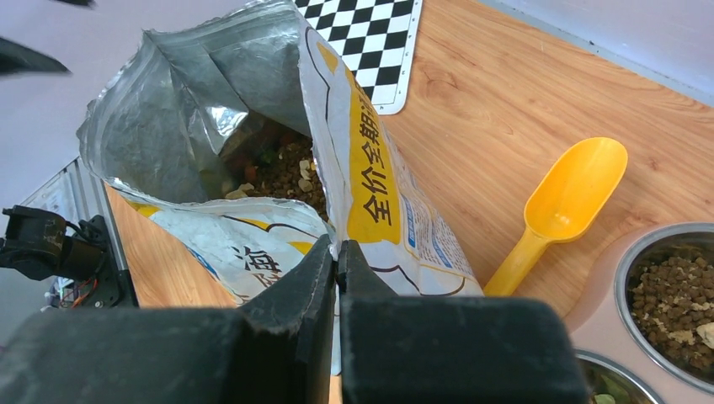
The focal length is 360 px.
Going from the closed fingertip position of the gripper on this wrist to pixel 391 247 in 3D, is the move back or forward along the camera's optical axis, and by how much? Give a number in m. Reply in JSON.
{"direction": "forward", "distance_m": 0.025}

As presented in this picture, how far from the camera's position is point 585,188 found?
0.349 m

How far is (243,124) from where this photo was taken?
0.942 feet

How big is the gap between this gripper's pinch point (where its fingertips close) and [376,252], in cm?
2.0

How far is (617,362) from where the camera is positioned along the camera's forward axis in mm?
280

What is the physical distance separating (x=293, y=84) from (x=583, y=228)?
28.7 cm

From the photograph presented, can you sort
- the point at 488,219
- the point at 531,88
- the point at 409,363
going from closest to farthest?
the point at 409,363, the point at 488,219, the point at 531,88

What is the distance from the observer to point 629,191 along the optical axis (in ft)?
1.230

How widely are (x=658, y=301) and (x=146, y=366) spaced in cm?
40.6

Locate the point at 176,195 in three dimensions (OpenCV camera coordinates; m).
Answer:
(-0.126, -0.003, 0.257)

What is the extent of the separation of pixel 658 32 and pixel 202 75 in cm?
47.8

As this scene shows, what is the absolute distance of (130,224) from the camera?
24.80 inches

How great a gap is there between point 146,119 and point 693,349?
455mm

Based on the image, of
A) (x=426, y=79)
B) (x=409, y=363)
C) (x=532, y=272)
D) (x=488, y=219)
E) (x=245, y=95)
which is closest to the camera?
(x=409, y=363)

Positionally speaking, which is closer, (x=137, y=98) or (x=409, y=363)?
(x=409, y=363)

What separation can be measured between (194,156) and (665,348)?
414 millimetres

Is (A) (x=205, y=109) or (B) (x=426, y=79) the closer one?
(A) (x=205, y=109)

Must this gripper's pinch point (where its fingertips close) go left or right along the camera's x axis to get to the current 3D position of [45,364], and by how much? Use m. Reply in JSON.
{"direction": "left", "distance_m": 0.020}

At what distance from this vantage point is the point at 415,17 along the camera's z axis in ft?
1.951

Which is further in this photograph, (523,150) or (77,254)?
(77,254)

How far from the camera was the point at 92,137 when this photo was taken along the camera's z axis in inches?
7.90

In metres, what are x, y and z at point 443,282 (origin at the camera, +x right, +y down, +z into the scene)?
(0.055, 0.050, 0.220)

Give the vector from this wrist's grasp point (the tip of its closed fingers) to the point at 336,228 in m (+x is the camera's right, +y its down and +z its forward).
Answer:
(0.000, -0.007, -0.016)

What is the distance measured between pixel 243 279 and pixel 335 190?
10.0 cm

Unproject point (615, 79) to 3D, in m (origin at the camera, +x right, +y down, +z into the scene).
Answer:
(0.316, -0.145, 0.431)

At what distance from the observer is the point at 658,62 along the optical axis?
1.369ft

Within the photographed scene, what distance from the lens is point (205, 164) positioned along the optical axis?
0.279 m
